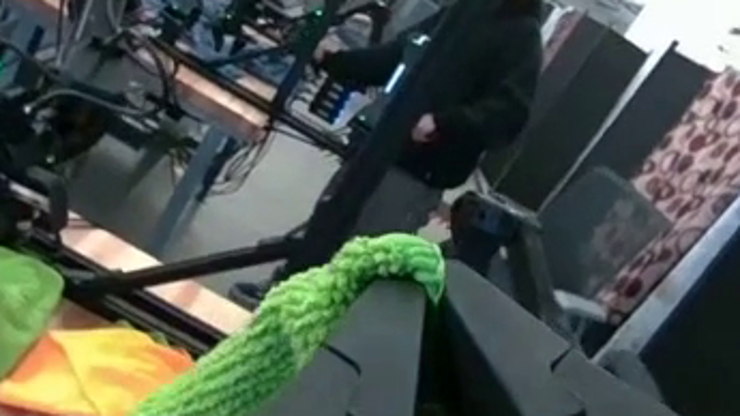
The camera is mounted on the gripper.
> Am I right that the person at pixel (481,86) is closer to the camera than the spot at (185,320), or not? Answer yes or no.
no
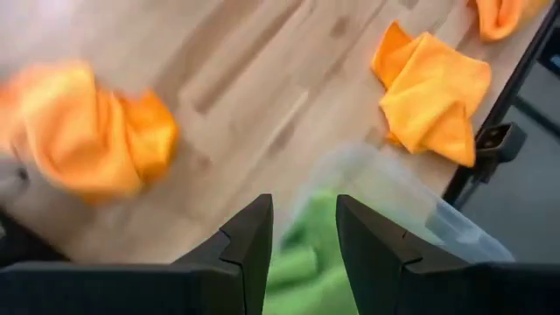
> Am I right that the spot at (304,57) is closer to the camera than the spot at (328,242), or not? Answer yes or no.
no
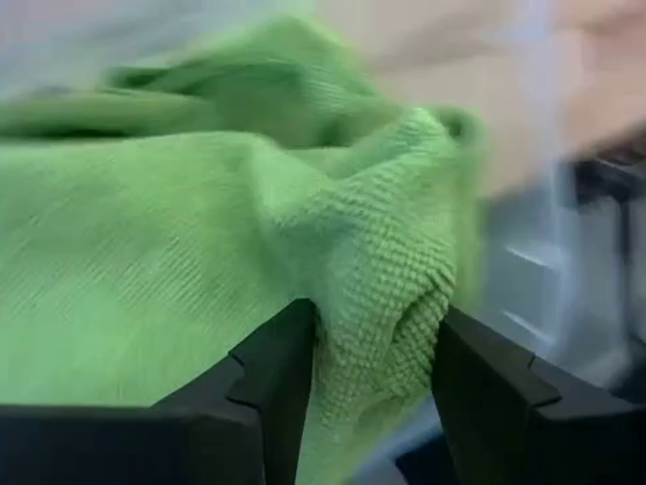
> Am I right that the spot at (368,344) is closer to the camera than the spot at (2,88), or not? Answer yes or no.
yes
